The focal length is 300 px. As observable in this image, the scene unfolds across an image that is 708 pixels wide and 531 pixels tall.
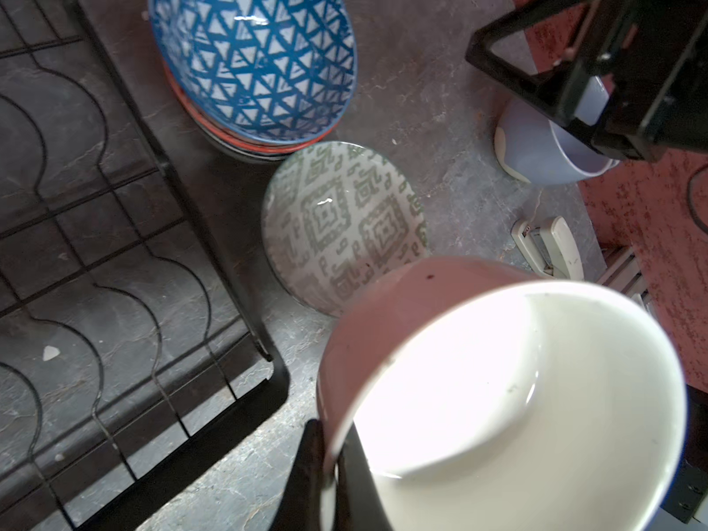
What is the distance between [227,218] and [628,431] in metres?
0.248

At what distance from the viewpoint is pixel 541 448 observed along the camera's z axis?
5.27 inches

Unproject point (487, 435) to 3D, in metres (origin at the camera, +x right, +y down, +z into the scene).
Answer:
(0.060, 0.073, 0.143)

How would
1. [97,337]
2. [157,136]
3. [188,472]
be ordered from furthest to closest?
[157,136] > [97,337] > [188,472]

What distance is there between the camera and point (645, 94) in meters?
0.141

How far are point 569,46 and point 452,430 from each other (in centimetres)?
17.3

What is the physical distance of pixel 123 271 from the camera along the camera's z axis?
198 mm

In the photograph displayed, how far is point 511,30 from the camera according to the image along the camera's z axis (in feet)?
0.570

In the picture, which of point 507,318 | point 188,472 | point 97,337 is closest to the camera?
point 507,318

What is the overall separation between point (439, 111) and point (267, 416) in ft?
1.091

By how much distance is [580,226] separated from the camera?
1.466 feet

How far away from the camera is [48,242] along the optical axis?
0.180 meters

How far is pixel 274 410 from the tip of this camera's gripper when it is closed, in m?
0.095

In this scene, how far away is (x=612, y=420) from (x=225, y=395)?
0.739 feet

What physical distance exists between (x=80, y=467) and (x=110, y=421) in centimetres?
3.0

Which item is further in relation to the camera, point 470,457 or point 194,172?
point 194,172

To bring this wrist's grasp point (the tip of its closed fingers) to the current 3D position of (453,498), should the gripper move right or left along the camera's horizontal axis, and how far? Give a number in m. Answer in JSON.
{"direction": "right", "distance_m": 0.051}

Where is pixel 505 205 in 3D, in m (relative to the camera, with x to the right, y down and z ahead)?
(0.182, -0.068, 0.382)

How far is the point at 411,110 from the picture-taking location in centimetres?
32.7

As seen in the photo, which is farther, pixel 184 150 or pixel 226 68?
pixel 184 150

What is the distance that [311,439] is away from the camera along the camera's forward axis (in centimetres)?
8.1

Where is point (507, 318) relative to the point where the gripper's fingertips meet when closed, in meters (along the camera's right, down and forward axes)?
(0.073, -0.030, 0.038)

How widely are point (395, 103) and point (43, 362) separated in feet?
1.167

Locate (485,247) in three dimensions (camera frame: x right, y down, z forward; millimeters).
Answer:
(151, -20, 362)

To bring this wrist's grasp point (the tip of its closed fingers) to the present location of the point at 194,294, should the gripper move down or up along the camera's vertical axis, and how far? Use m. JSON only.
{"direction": "up", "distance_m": 0.030}

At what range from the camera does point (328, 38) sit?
20.0 cm

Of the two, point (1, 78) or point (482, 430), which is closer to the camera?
point (482, 430)
